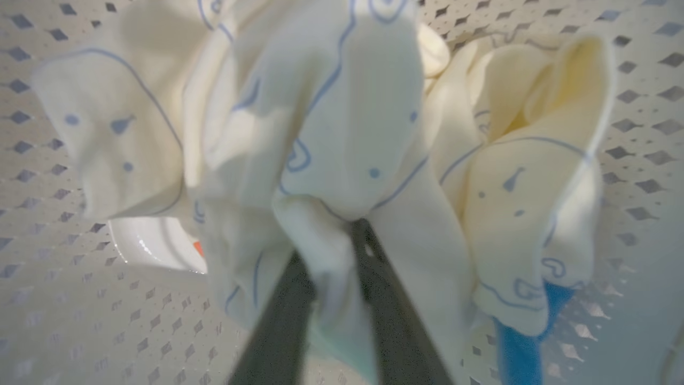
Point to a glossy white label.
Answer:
(155, 243)

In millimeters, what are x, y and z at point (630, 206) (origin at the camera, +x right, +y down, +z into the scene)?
(117, 7, 100)

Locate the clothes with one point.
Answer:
(348, 133)

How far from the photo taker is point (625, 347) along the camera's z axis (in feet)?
0.320

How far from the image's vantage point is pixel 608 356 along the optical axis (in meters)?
0.101

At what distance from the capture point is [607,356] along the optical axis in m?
0.102

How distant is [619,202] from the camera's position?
0.341 ft

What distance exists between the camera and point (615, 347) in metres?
0.101

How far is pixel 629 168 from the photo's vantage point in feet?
0.327

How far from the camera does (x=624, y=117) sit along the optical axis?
99mm

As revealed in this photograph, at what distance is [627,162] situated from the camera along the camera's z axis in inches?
3.95
